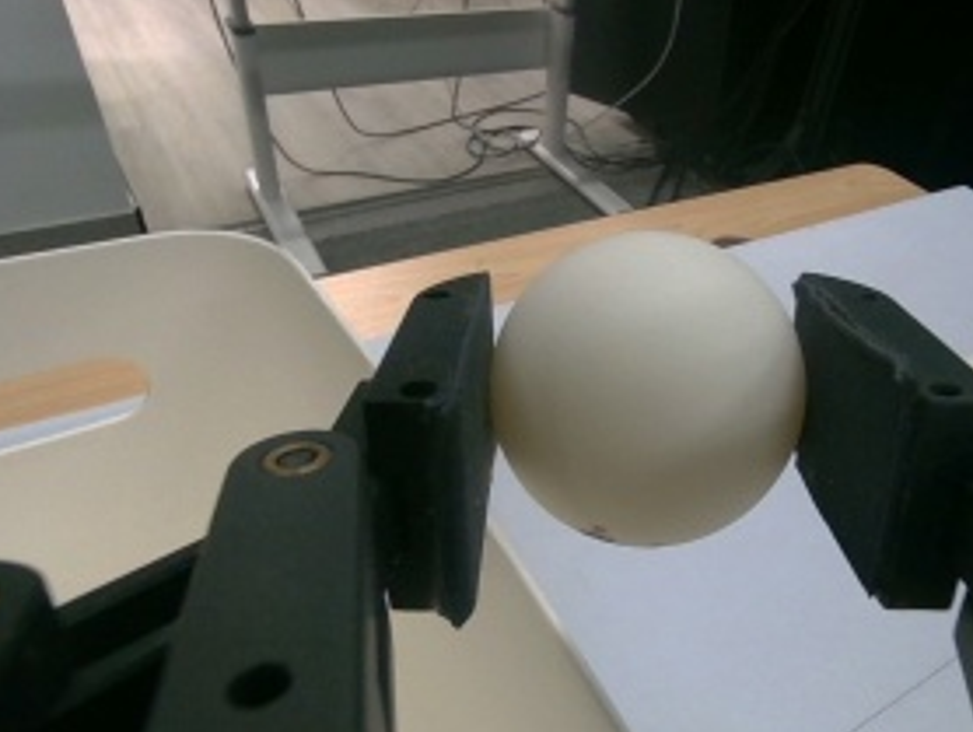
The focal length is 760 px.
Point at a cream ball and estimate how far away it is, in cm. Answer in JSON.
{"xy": [649, 390], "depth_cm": 9.6}
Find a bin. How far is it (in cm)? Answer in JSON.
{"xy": [64, 334], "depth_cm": 21.6}
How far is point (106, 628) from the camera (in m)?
0.068
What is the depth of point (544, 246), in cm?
56.0
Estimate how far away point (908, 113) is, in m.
1.559
